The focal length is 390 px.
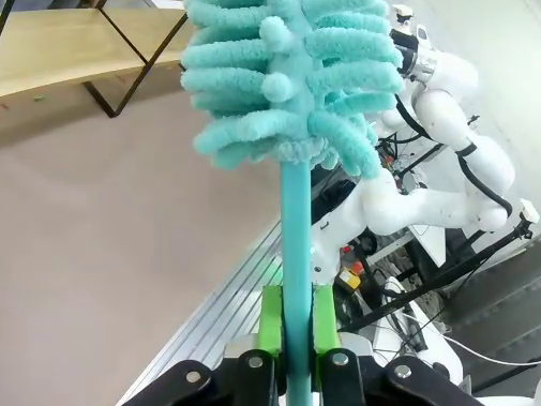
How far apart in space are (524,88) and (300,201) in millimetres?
3784

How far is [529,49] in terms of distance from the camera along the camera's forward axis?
9.044ft

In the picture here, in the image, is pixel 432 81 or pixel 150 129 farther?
pixel 150 129

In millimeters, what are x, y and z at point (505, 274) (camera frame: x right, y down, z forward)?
(2423, 740, 3476)

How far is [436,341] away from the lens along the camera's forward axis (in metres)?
1.387

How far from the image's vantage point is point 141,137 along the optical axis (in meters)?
0.859

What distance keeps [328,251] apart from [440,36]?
112.33 inches

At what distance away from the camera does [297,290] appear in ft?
0.442

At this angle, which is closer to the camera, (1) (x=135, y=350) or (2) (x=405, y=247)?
(1) (x=135, y=350)

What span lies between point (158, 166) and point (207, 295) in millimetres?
309

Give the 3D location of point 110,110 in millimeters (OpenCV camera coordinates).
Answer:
(-365, -210, 823)

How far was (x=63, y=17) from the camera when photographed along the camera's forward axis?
2.056 ft

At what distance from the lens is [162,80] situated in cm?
104.4

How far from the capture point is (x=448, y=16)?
9.726 ft

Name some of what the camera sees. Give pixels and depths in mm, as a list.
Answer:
- duster (291,55): 110 mm

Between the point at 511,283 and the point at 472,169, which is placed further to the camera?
the point at 511,283

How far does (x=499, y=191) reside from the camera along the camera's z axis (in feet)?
3.032

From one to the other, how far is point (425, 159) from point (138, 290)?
2.455 m
